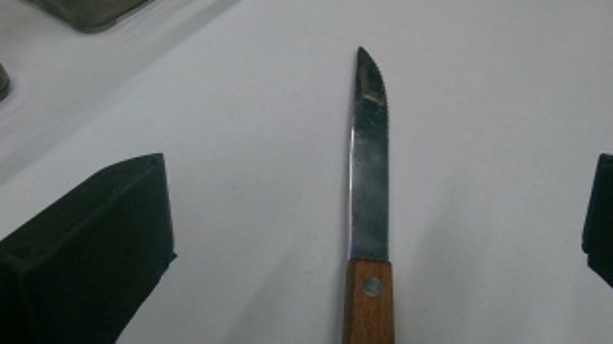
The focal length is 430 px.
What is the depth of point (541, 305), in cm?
13.6
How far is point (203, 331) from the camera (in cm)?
11.9
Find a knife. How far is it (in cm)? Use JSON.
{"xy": [374, 286], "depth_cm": 12.2}
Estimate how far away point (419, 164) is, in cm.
16.6
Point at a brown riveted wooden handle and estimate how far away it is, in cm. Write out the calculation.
Position in the image: (368, 311)
Edge pixels: (344, 317), (391, 317)
Size in the image = 391 - 344 = 47 px
Physical size ≈ 1.3 cm
Distance from the camera = focal length · physical size / size in the image = 430 · 1.3 / 47 = 11.9 cm
